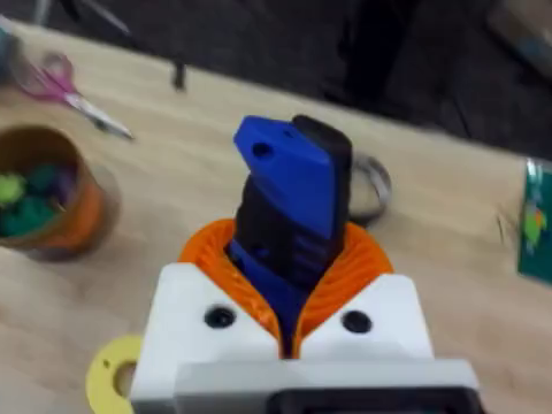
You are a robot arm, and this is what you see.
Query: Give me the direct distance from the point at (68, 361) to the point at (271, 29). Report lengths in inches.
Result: Approximately 68.8in.
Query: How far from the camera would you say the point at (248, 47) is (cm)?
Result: Approximately 186.2cm.
